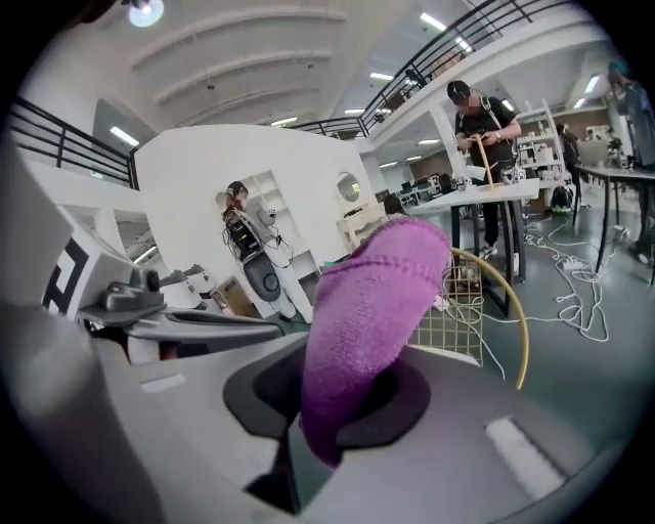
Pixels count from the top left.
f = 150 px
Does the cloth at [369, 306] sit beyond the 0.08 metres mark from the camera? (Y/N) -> N
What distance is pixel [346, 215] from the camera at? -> 2.41 metres
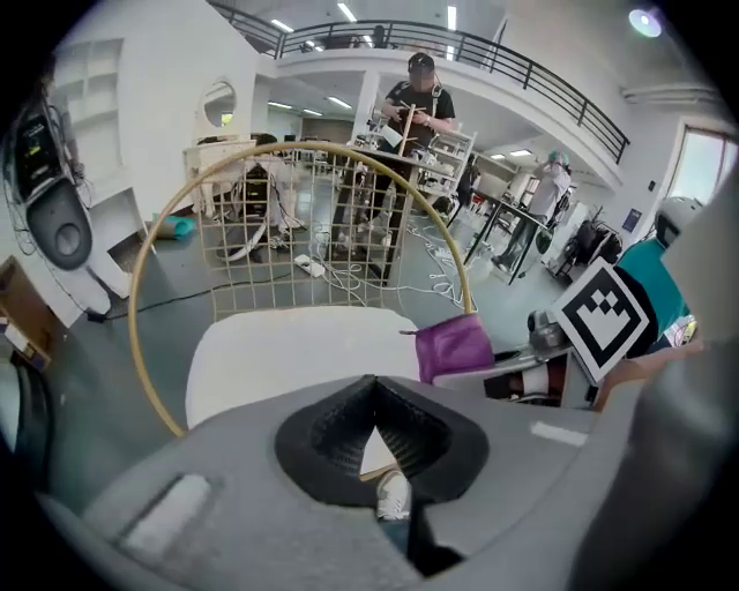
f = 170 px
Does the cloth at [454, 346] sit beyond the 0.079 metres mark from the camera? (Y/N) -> Y
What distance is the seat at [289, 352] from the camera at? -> 0.27 metres
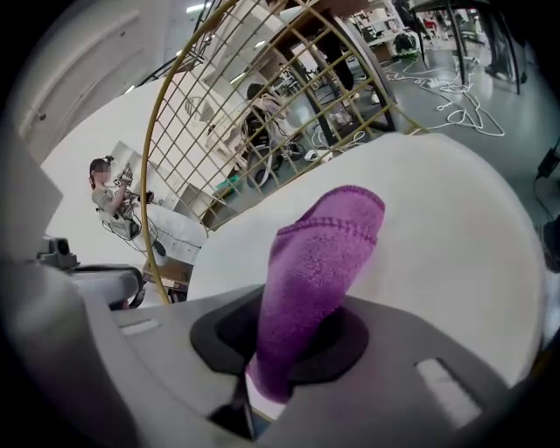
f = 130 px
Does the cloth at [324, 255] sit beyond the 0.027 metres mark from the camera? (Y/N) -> Y
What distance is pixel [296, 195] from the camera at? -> 0.17 metres
